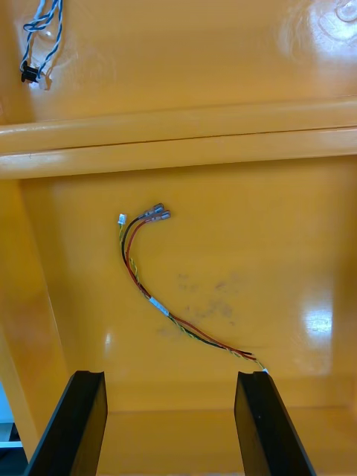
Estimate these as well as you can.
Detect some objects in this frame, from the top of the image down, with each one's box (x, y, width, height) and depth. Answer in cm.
- yellow plastic bin: [0, 0, 357, 475]; 16.1 cm
- blue and white cable: [20, 0, 43, 80]; 19.9 cm
- red and black wire harness: [121, 204, 145, 166]; 24.1 cm

